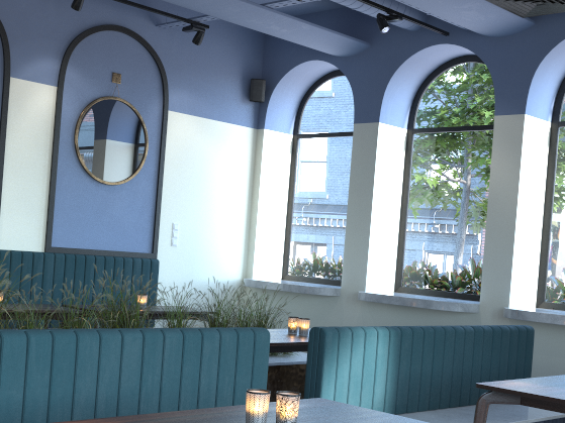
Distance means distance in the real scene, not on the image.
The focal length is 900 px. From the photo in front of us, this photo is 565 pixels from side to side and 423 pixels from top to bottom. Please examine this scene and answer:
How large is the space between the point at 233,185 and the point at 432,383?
197 inches

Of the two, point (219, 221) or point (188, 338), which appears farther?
point (219, 221)

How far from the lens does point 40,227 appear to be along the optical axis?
26.9 feet

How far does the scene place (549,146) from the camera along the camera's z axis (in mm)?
8188

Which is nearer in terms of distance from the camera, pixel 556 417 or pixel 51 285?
pixel 556 417

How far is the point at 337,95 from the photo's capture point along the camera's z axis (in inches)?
395

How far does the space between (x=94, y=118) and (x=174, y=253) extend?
1665mm

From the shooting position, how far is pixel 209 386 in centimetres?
403

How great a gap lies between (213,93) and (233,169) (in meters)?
0.86

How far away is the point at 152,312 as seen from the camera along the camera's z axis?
733cm

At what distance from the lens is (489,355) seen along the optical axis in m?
5.76

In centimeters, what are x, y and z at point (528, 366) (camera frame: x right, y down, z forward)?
(168, 107, 612)

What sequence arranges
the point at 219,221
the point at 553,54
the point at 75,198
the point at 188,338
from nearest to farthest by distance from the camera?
the point at 188,338 → the point at 553,54 → the point at 75,198 → the point at 219,221

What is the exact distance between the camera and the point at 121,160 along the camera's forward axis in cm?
881

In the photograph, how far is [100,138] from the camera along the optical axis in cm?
863

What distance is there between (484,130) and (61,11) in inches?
163

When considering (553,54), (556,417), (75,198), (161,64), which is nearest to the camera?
(556,417)

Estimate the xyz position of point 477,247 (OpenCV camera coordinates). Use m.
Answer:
(1.87, 0.35, 8.62)

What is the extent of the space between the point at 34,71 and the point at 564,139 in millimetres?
4797

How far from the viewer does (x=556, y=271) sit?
8.04 metres

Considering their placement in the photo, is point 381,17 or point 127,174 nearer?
point 381,17

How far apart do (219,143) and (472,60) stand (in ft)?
9.14

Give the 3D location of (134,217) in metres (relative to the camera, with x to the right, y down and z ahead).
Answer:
(-1.48, 0.06, 8.96)
